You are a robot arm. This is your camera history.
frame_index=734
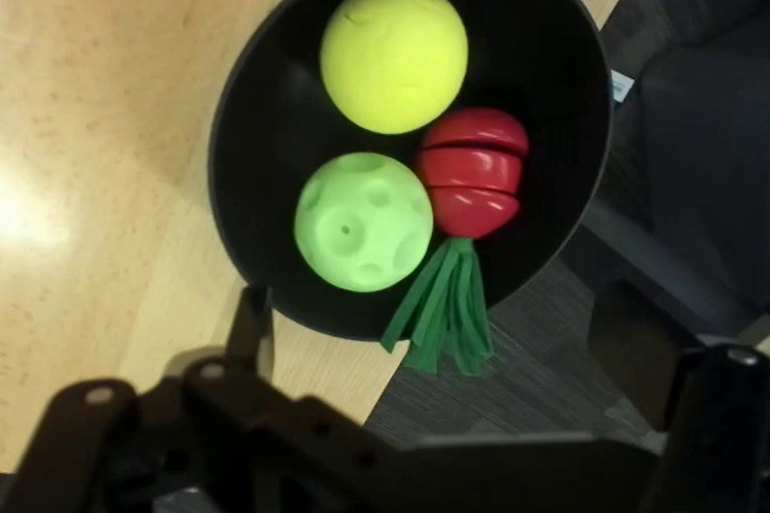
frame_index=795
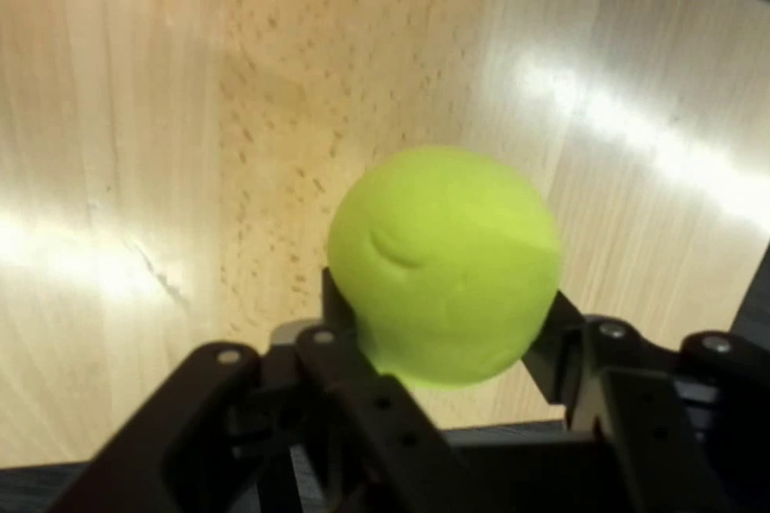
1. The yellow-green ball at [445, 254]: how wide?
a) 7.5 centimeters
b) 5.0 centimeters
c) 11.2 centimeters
b)
